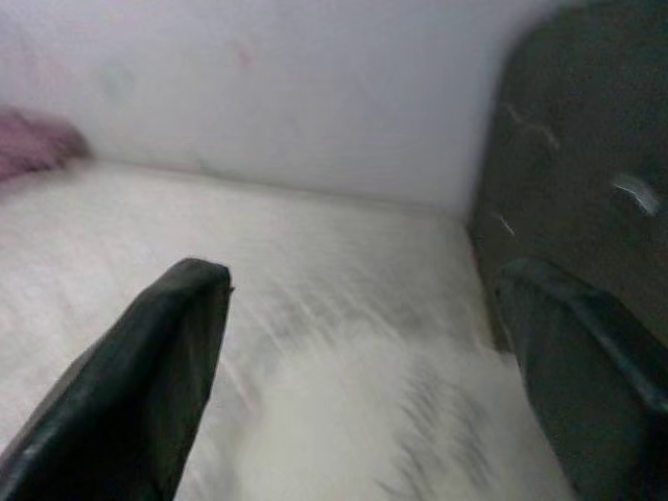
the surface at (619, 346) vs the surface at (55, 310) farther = The surface at (55, 310)
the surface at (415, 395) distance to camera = 40.3 centimeters
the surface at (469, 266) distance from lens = 96.4 centimeters
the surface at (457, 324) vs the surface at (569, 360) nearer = The surface at (569, 360)
